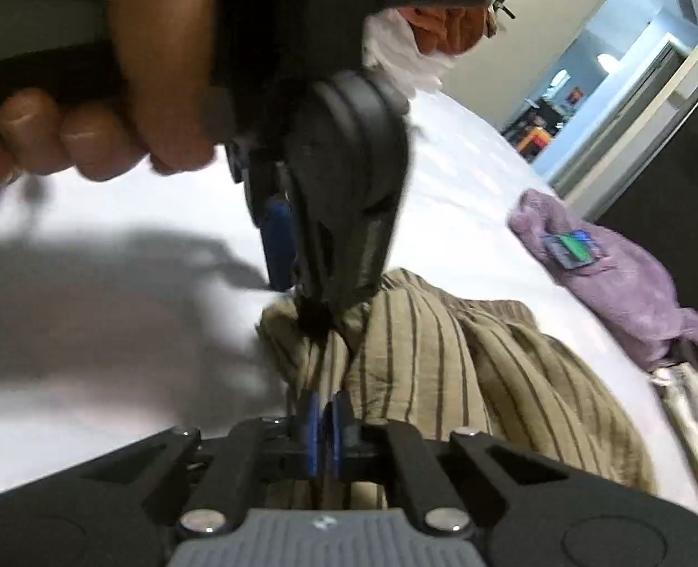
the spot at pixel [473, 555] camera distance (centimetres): 4.5
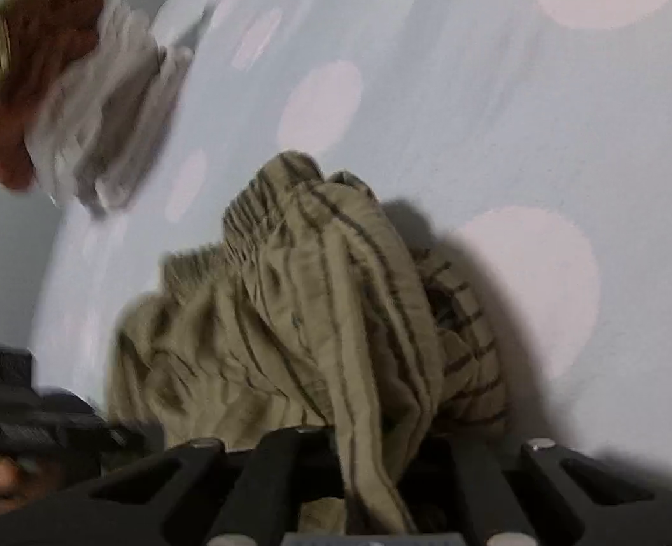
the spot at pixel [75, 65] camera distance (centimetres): 44.3
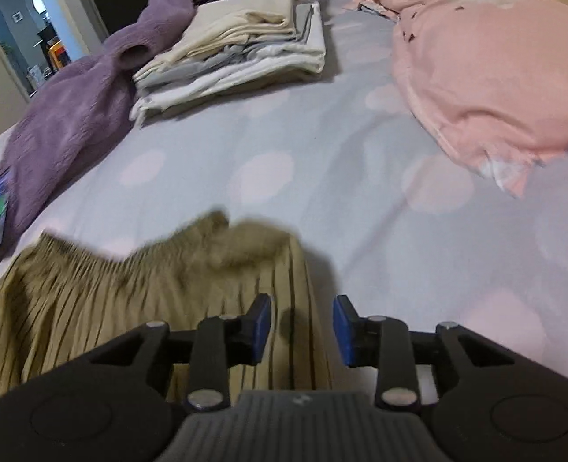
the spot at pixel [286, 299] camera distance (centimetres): 19.5
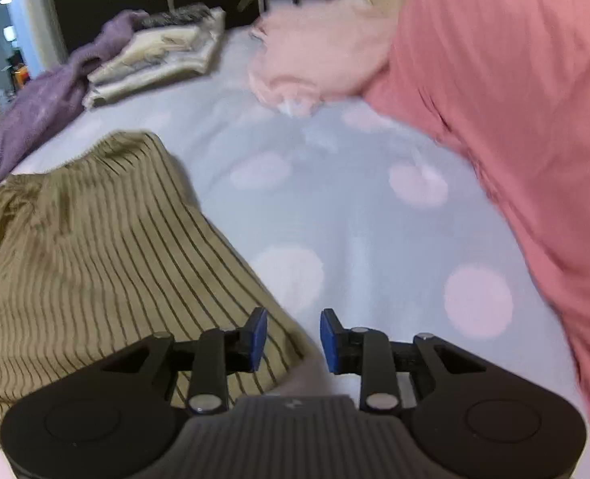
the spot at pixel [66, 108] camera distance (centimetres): 48.3
